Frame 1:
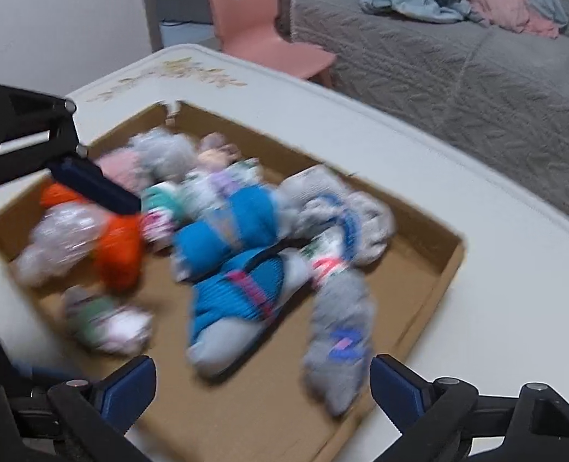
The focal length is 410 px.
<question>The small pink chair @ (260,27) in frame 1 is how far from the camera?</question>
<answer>around 116.3 centimeters</answer>
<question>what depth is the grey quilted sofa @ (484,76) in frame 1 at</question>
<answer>around 90.3 centimeters</answer>
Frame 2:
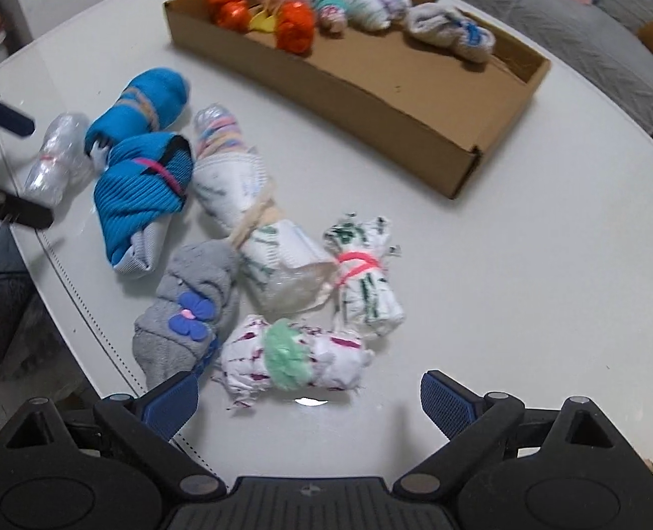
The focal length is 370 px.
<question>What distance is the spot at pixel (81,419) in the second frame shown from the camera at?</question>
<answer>around 7.1 centimeters</answer>
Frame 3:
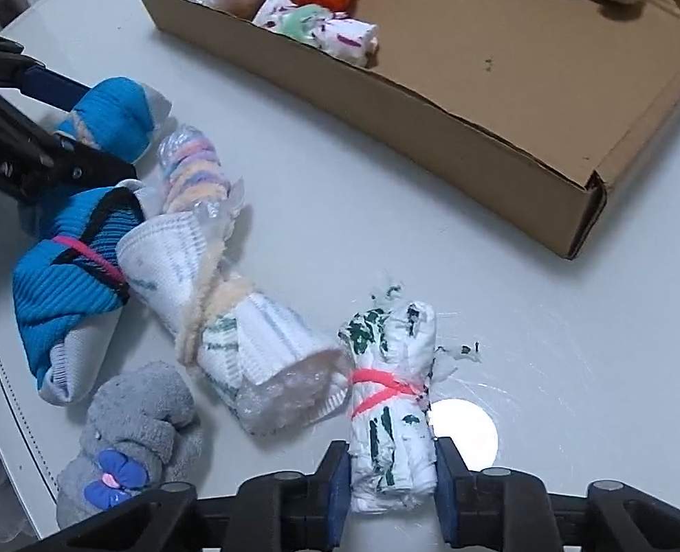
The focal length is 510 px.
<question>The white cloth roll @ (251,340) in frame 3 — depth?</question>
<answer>around 15.5 centimeters</answer>
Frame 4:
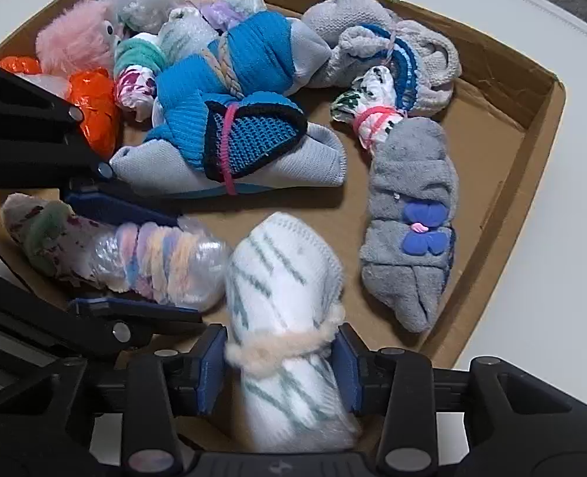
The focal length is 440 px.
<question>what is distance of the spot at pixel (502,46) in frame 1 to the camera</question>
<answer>around 89.8 centimeters</answer>
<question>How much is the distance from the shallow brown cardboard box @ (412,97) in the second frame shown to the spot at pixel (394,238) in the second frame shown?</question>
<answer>around 14.4 centimeters</answer>
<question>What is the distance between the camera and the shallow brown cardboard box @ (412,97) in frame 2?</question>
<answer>around 28.2 centimeters</answer>
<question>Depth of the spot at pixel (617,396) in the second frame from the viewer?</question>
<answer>around 18.2 centimeters</answer>
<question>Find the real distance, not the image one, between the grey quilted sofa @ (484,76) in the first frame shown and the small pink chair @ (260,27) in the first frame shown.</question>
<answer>around 68.7 centimeters</answer>
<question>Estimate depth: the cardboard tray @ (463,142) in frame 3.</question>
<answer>around 17.6 centimeters</answer>
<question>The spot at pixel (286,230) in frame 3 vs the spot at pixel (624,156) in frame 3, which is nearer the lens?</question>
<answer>the spot at pixel (624,156) in frame 3</answer>
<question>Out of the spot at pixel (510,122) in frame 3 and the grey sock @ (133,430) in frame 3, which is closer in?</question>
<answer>the grey sock @ (133,430) in frame 3</answer>
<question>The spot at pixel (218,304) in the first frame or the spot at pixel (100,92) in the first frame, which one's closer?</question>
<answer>the spot at pixel (218,304) in the first frame</answer>
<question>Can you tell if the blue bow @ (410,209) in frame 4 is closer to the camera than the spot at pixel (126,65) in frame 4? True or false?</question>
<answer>true</answer>
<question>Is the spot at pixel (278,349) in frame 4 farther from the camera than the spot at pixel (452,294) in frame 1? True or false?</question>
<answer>false</answer>
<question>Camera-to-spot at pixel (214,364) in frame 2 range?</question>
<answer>around 17.1 centimeters</answer>
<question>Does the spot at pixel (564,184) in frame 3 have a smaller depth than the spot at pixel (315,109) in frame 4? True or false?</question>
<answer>true</answer>
